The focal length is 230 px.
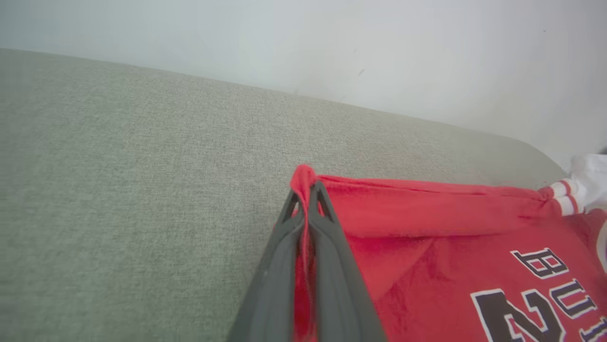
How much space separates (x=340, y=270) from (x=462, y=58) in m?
0.608

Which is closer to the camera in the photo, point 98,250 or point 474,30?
point 98,250

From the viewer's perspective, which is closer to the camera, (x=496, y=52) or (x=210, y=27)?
(x=210, y=27)

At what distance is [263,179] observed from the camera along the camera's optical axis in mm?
178

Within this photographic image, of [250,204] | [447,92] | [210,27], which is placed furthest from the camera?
[447,92]

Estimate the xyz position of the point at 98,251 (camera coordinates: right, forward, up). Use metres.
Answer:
(-0.103, 0.113, -0.035)

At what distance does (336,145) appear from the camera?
24.7cm

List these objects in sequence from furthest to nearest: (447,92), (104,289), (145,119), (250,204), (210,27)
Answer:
(447,92) > (210,27) > (145,119) > (250,204) > (104,289)

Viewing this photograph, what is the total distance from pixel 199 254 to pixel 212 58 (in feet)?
1.252

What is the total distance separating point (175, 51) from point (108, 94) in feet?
0.753

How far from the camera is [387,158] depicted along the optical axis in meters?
0.261

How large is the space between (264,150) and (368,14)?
1.171 ft

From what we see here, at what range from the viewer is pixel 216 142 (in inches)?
7.55

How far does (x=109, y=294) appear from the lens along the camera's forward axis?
103 millimetres

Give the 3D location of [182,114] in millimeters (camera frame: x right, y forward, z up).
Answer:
(-109, 207, 61)

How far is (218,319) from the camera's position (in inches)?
4.35

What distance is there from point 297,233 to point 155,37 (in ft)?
1.436

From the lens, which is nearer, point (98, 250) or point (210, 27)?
point (98, 250)

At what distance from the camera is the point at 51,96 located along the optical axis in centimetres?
17.5

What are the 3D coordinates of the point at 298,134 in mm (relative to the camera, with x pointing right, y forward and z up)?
(-4, 242, 50)

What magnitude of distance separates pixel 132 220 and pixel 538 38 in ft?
2.613

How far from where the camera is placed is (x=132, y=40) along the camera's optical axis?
0.352 metres

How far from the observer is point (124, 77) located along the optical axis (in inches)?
8.95
